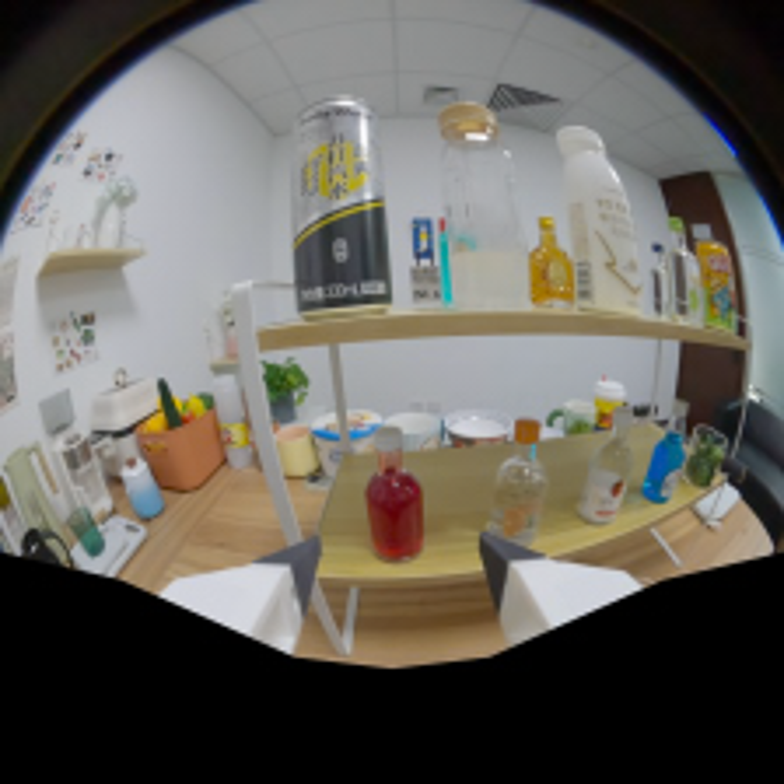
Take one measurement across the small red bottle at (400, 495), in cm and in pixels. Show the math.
True size: about 3.6 cm
Endpoints: (365, 495), (421, 495)
Size in the image = 421 - 365 = 56 px
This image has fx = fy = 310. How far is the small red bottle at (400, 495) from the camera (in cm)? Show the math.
Distance = focal length * true size / size in the image = 310 * 3.6 / 56 = 19.9 cm
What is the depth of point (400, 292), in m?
1.870
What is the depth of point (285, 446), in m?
0.582
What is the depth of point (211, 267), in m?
1.148
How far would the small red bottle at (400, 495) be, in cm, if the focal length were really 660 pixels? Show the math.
Distance = focal length * true size / size in the image = 660 * 3.6 / 56 = 42.4 cm
